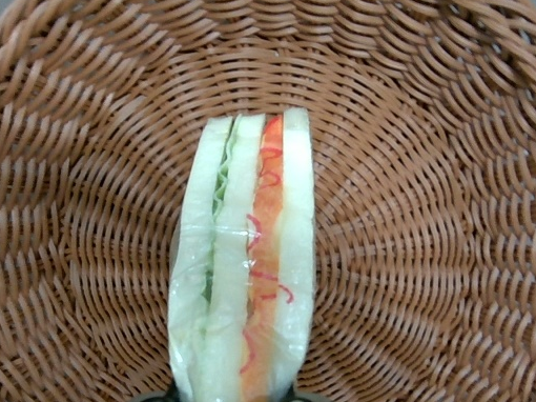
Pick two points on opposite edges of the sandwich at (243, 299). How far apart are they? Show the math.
Physical size ~ 4.8 cm
Edges: (168, 299), (313, 299)
Size in pixels = 313 - 168 = 145 px
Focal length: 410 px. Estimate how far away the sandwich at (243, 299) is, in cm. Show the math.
Depth = focal length * physical size / size in pixels = 410 * 4.8 / 145 = 13.6 cm
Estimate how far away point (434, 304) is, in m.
0.215
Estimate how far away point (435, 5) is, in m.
0.156
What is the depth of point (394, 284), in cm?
21.1
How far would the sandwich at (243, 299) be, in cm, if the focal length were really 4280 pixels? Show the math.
Depth = focal length * physical size / size in pixels = 4280 * 4.8 / 145 = 141.7 cm
